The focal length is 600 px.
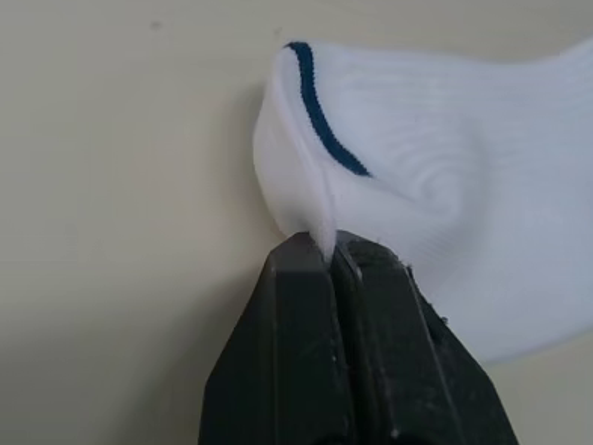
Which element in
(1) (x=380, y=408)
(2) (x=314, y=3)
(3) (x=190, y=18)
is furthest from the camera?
(2) (x=314, y=3)

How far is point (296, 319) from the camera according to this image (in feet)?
0.231

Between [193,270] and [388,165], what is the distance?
45mm

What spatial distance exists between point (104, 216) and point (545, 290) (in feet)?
0.292

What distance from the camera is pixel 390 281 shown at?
0.251ft

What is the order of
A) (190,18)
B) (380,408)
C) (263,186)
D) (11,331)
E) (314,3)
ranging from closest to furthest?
(380,408)
(11,331)
(263,186)
(190,18)
(314,3)

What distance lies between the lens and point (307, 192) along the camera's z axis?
100mm

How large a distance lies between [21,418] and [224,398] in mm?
32

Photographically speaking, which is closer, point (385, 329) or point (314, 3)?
point (385, 329)

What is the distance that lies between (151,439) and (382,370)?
3.8cm

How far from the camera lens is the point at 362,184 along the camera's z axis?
109 millimetres

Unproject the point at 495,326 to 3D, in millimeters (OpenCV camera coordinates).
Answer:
(38, 20, 116)

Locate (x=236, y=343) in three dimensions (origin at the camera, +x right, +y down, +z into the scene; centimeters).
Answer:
(-0.7, 1.5, 7.3)

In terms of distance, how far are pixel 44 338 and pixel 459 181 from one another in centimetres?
8.5

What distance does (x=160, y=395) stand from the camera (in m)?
0.087

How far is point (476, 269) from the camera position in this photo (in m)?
0.119

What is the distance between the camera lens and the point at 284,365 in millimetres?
64

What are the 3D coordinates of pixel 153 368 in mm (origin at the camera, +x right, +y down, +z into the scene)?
(-21, 22, 89)

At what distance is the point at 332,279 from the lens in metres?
0.084

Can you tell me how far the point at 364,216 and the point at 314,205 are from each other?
0.036 feet

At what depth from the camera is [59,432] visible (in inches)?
3.11

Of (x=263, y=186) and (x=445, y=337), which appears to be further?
(x=263, y=186)

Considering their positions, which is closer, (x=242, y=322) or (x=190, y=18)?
(x=242, y=322)
